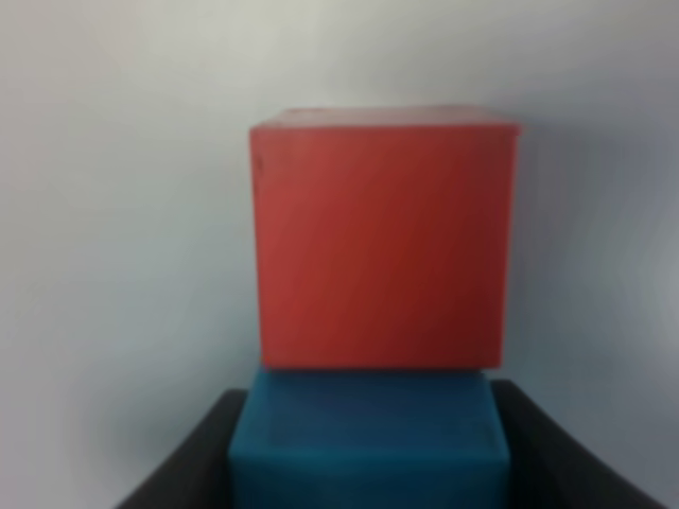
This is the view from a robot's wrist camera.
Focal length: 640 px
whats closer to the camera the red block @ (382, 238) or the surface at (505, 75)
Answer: the red block @ (382, 238)
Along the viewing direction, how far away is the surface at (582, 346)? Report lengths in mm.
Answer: 155 mm
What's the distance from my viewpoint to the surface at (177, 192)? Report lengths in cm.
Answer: 14.5 cm
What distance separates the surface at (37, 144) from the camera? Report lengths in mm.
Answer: 144 mm
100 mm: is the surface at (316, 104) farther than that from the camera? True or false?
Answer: true
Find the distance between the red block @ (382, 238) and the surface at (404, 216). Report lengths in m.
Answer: 0.005 m
